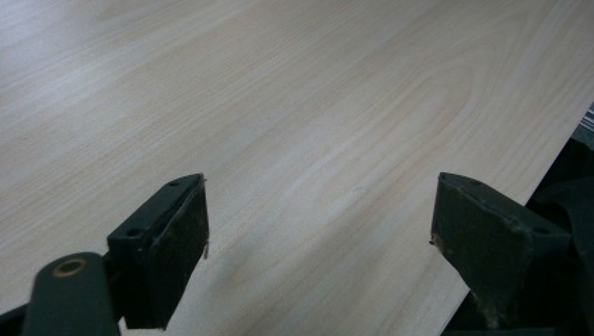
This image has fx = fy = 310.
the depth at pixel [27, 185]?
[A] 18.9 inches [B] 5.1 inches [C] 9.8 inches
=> B
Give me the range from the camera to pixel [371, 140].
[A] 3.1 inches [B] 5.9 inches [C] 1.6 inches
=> B
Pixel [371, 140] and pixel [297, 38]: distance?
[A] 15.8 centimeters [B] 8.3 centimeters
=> B
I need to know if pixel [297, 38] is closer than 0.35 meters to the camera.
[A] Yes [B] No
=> A
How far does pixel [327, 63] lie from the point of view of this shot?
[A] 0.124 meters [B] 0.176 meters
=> B
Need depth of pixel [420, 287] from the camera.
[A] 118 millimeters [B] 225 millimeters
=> A
